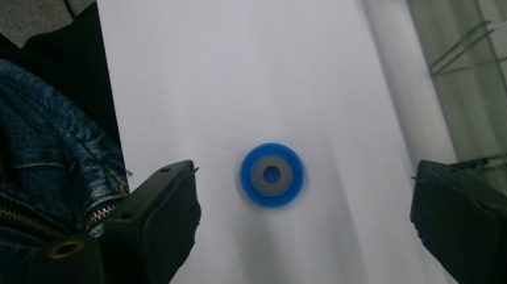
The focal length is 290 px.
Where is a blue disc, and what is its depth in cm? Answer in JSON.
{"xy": [271, 168], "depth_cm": 13.2}
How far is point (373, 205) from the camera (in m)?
0.136
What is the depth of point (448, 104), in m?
0.132
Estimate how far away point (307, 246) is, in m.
0.134
